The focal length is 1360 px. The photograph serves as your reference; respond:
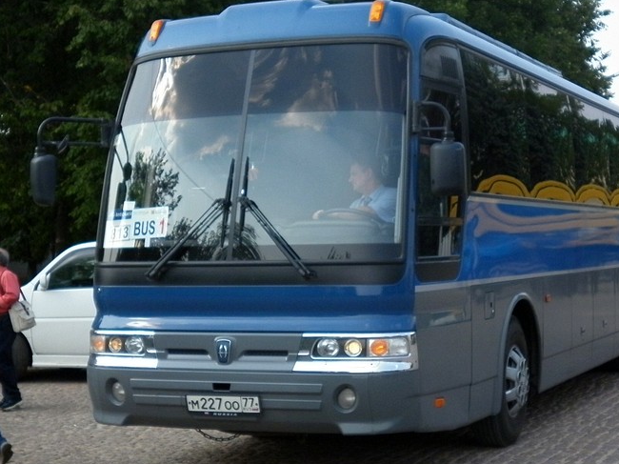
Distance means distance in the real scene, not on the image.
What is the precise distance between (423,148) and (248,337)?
1.68m

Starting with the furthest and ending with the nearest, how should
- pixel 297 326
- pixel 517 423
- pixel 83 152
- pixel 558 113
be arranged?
pixel 83 152
pixel 558 113
pixel 517 423
pixel 297 326

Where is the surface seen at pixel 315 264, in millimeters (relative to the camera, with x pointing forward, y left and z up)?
(8586, -39, -203)

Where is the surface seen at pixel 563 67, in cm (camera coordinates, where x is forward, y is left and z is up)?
(4800, -904, 586)

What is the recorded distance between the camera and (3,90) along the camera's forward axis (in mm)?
30133

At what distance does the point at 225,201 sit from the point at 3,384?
588 centimetres

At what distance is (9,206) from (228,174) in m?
20.9

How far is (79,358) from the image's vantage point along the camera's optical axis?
16.3 meters

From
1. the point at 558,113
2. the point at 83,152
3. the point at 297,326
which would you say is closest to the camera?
the point at 297,326

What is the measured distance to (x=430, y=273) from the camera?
8.95 m

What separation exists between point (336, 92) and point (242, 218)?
3.41ft

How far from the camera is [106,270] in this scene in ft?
30.6

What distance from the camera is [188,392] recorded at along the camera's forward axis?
8.86 m

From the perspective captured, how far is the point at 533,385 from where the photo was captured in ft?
37.2

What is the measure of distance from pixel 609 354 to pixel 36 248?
795 inches

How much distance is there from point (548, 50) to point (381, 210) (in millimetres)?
39721

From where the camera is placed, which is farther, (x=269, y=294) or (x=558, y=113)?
(x=558, y=113)

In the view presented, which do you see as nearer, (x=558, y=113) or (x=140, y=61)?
(x=140, y=61)

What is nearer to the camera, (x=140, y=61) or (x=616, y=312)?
(x=140, y=61)

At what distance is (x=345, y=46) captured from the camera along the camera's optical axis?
909 cm

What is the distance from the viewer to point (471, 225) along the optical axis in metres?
9.86

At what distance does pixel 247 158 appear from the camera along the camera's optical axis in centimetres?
890

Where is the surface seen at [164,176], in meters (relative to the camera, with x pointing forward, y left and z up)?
(9.19, 0.97, 0.37)
